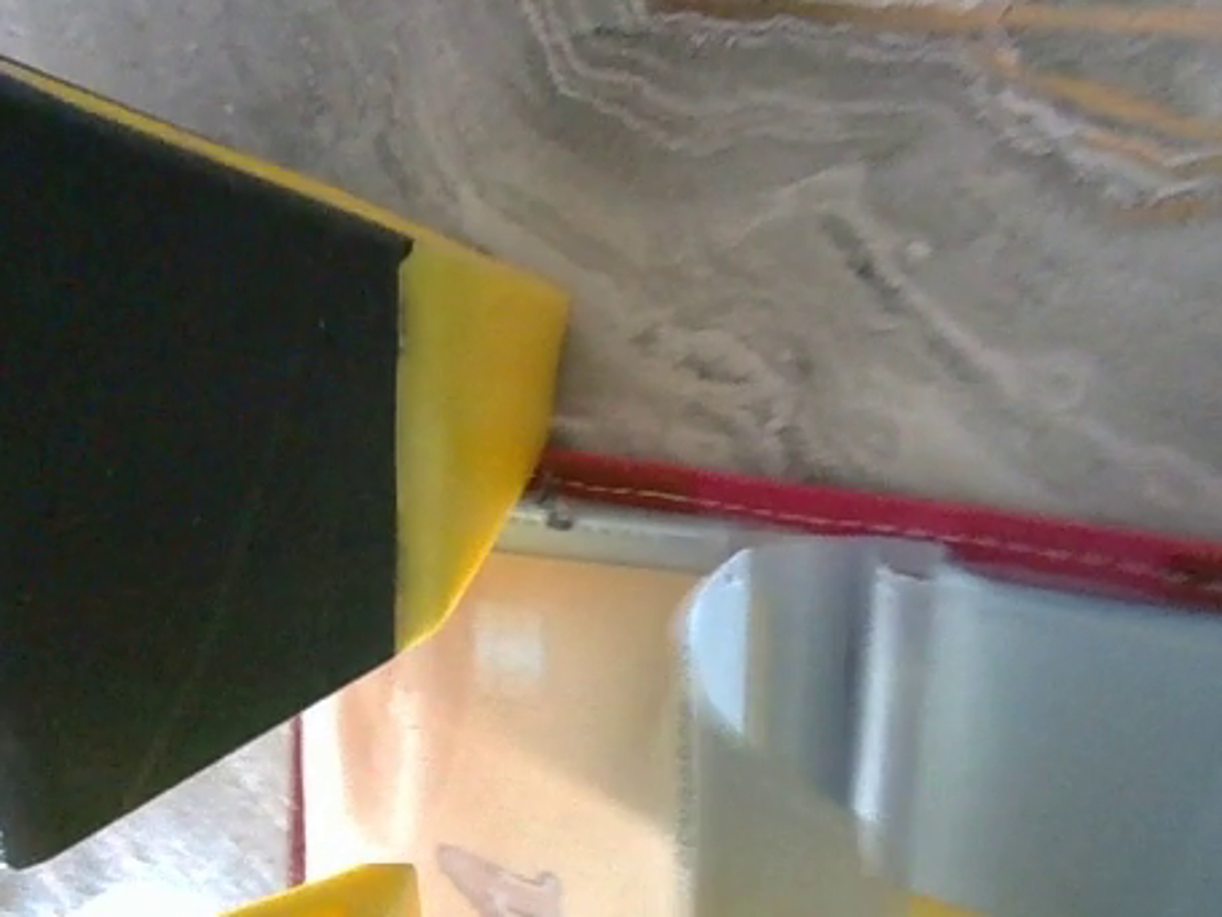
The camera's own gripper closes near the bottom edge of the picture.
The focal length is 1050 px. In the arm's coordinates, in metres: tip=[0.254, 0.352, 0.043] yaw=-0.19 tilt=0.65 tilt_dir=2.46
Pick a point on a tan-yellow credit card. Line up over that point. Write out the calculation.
Tan-yellow credit card: at (572, 835)
Spot straight below the gripper: (700, 803)
Offset right in the image ≈ -0.018 m
Offset up in the image ≈ -0.009 m
Image right, in the arm's axes = (cos(yaw), sin(yaw)) = (cos(-0.19), sin(-0.19)) = (0.982, -0.189)
Image up, in the arm's axes = (-sin(yaw), cos(yaw)) = (0.189, 0.982)
Move = offset right * image right + offset up * image up = -0.018 * (0.982, -0.189) + (-0.009) * (0.189, 0.982) = (-0.019, -0.005) m
Goal = tip + move = (0.254, 0.352) + (-0.019, -0.005) = (0.235, 0.347) m
Distance to move = sqrt((-0.019)^2 + (-0.005)^2) = 0.01965 m
Lined up to begin with (within 0.02 m)? 0.01965 < 0.02, so yes
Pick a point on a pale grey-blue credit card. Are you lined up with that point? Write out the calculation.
Pale grey-blue credit card: at (786, 862)
Spot straight below the gripper: (700, 803)
Offset right in the image ≈ 0.017 m
Offset up in the image ≈ 0.006 m, ignoring height (the point only appears below the landing spot because of the viewpoint)
Image right, in the arm's axes = (cos(yaw), sin(yaw)) = (cos(-0.19), sin(-0.19)) = (0.982, -0.189)
Image up, in the arm's axes = (-sin(yaw), cos(yaw)) = (0.189, 0.982)
Move = offset right * image right + offset up * image up = 0.017 * (0.982, -0.189) + 0.006 * (0.189, 0.982) = (0.018, 0.003) m
Goal = tip + move = (0.254, 0.352) + (0.018, 0.003) = (0.272, 0.355) m
Distance to move = sqrt(0.018^2 + 0.003^2) = 0.018 m
Lined up (within 0.02 m)? 0.018 < 0.02, so yes
